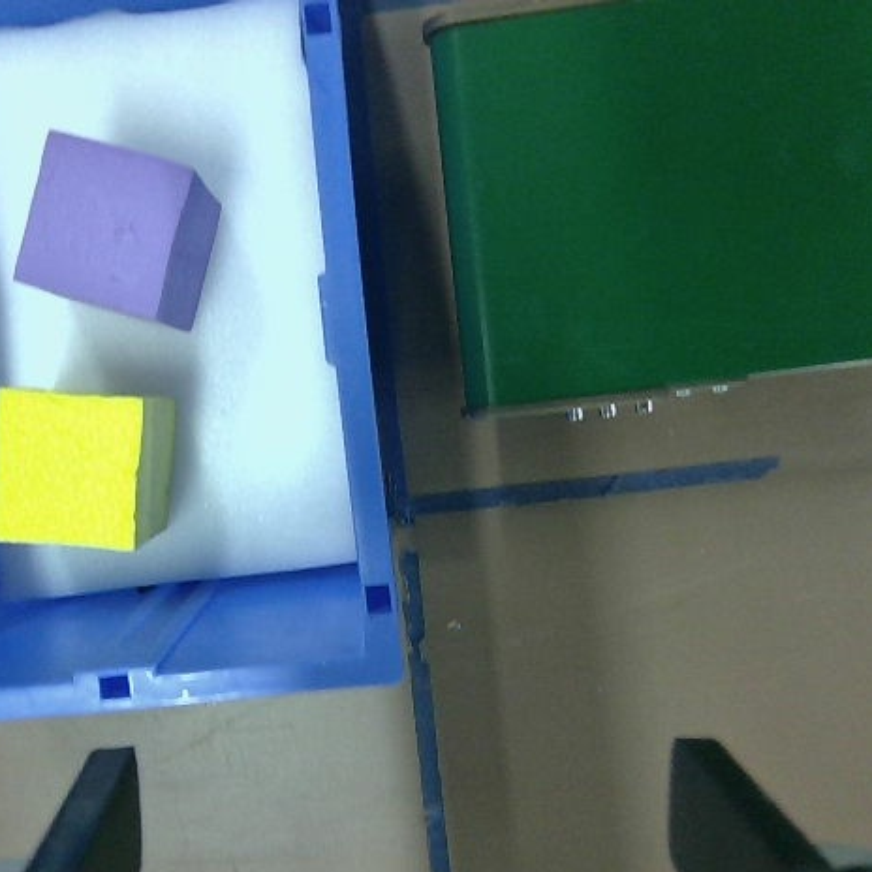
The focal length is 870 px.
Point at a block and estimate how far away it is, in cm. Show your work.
Location: (85, 461)
Opposite edges: (76, 545), (86, 395)
Size in pixels = sqrt((86 - 76)**2 + (545 - 395)**2) = 150 px
Actual size ~ 5.7 cm
Distance from the camera = focal length * actual size / size in pixels = 870 * 5.7 / 150 = 33.1 cm
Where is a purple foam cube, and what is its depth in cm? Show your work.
Location: (123, 220)
Opposite edges: (31, 208), (208, 252)
Size in pixels = sqrt((208 - 31)**2 + (252 - 208)**2) = 182 px
Actual size ~ 7.4 cm
Distance from the camera = focal length * actual size / size in pixels = 870 * 7.4 / 182 = 35.4 cm
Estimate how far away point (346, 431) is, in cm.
28.8
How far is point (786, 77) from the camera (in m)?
0.332
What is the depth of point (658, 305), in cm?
33.7
